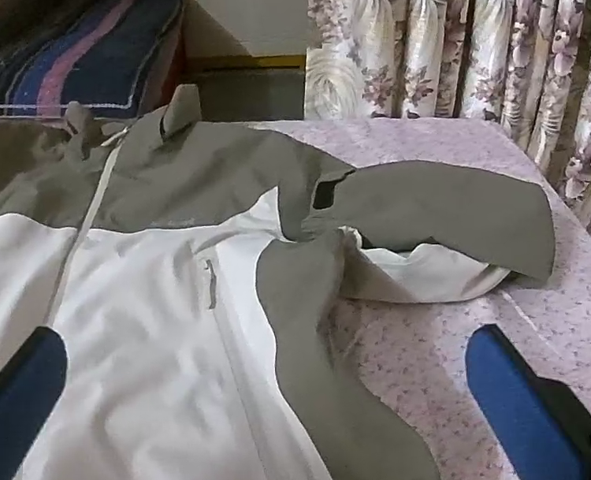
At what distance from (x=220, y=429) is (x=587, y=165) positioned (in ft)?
2.222

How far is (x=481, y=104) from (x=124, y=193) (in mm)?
536

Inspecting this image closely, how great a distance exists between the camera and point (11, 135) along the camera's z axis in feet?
1.626

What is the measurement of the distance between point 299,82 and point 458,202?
7.556ft

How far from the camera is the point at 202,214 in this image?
1.585 feet

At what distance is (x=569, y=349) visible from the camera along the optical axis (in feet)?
1.184

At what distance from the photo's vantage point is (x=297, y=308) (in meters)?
0.310

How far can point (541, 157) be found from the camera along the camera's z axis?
0.718 meters

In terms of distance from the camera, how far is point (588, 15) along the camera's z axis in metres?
0.586

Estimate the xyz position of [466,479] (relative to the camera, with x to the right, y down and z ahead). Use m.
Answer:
(0.116, 0.163, 0.284)

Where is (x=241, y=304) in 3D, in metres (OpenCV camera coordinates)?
(-0.043, 0.052, 0.386)

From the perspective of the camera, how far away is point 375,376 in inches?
13.95

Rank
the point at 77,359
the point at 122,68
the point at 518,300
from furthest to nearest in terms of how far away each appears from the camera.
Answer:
the point at 122,68 > the point at 518,300 > the point at 77,359

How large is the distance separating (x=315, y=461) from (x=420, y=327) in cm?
15.6

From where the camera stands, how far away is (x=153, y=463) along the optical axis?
276mm

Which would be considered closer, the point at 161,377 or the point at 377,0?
the point at 161,377

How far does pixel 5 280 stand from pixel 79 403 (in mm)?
157

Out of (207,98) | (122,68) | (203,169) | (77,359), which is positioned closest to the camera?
(77,359)

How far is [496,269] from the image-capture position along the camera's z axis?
0.390 metres

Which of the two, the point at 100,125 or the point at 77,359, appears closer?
the point at 77,359

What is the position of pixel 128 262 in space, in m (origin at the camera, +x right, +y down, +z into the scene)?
(-0.145, 0.021, 0.407)

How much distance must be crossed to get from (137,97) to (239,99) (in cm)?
109.6

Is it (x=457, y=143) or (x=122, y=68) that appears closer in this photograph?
(x=457, y=143)
